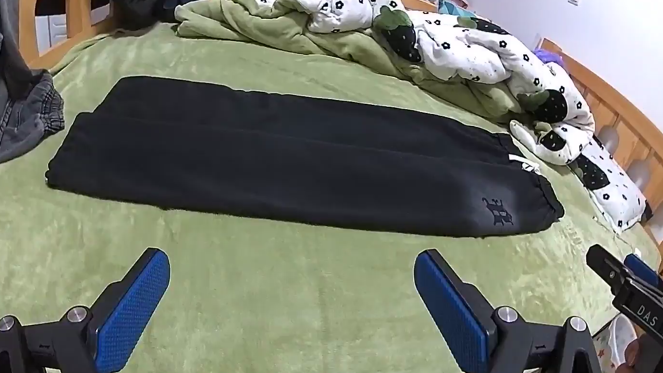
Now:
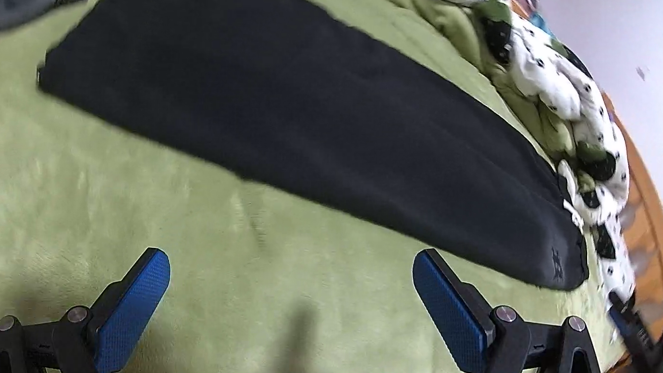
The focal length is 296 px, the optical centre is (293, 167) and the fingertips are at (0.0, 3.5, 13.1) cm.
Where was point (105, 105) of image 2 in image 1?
[86, 187]
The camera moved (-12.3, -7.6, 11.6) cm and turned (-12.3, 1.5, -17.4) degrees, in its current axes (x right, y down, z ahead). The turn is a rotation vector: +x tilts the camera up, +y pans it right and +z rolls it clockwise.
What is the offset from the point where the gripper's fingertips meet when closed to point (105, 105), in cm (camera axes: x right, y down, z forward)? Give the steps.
Same point in image 1: (86, 187)
Lens distortion: too large to triangulate
Depth by eye ≈ 17.2 cm
Right of the camera ≈ -13.0 cm
Down from the camera ≈ -4.2 cm
Offset = (right, down, depth) − fingertips = (-13.0, -4.2, 17.2) − (0.0, 3.5, 13.1) = (-13.0, -7.7, 4.1) cm
Between the fingers? no
